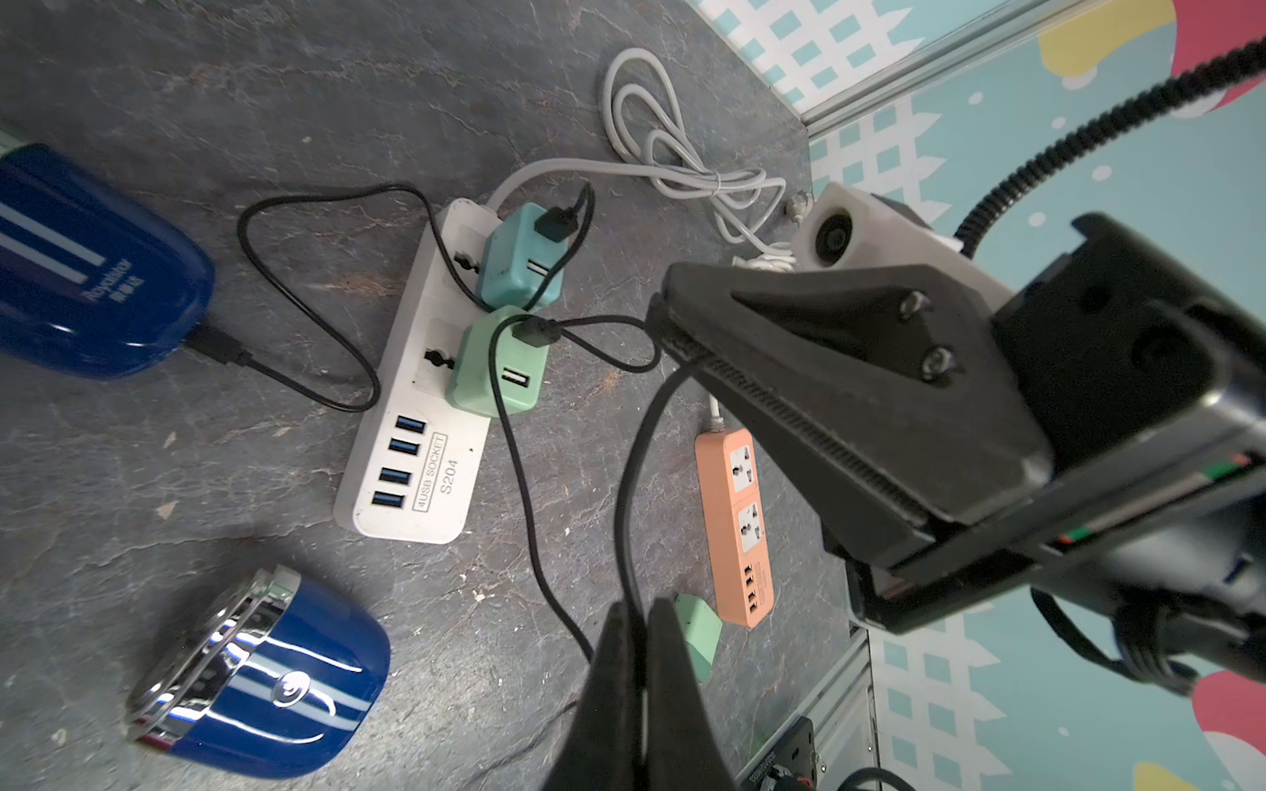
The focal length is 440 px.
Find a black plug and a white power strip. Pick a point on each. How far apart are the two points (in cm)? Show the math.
Black plug: at (538, 331), depth ≈ 18.5 cm
White power strip: at (406, 487), depth ≈ 19.5 cm
Difference across the image ≈ 8.8 cm
Depth difference = 19.5 − 18.5 = 1.0 cm
Straight-line distance = √(difference across the image² + depth difference²) = √(8.8² + 1.0²) = 8.9 cm
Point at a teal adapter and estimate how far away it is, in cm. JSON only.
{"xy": [521, 254], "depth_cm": 19.7}
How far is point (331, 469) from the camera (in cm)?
20.1
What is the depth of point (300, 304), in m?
0.191
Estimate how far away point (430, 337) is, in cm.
20.9
